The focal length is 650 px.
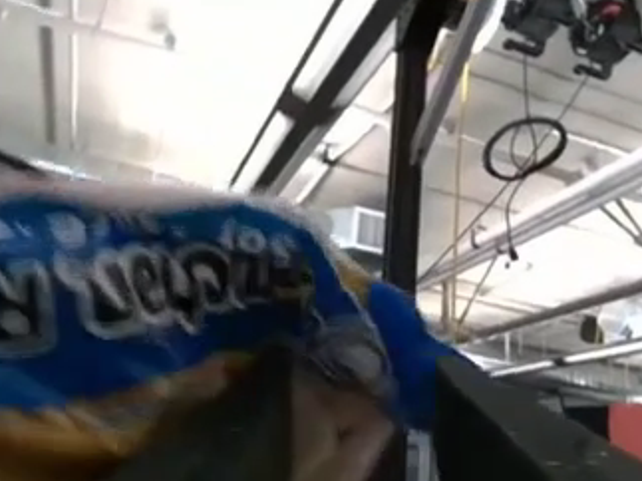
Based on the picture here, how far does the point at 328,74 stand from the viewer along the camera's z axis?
80.81 inches

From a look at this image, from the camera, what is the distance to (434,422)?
10.3 centimetres

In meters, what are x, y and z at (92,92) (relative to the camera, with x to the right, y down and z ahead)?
(-1.326, -0.854, 3.748)

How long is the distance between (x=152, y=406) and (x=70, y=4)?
3.510 meters

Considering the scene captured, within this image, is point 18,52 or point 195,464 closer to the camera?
point 195,464

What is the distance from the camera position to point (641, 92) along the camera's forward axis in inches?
120.29

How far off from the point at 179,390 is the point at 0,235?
0.036m

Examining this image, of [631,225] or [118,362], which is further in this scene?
[631,225]

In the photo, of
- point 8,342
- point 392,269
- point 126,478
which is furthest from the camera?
point 392,269

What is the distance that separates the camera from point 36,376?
0.094 metres

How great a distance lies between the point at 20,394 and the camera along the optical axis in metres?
0.092

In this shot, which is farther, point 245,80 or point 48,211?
point 245,80

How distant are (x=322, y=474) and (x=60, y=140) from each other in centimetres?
449.9

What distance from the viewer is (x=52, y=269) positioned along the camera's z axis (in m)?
0.095

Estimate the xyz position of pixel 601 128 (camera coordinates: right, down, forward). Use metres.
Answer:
(1.427, -0.569, 3.320)

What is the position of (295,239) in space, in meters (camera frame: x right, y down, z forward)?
(-0.004, 0.000, 0.110)

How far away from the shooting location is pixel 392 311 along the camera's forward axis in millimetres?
113

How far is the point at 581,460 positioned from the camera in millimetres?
67

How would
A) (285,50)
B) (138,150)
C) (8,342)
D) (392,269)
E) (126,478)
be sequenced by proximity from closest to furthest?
(126,478)
(8,342)
(392,269)
(285,50)
(138,150)

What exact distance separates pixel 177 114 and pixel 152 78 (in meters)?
0.305

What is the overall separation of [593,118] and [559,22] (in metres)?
0.830

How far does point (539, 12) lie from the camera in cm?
257.3

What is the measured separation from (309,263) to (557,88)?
3.293 meters
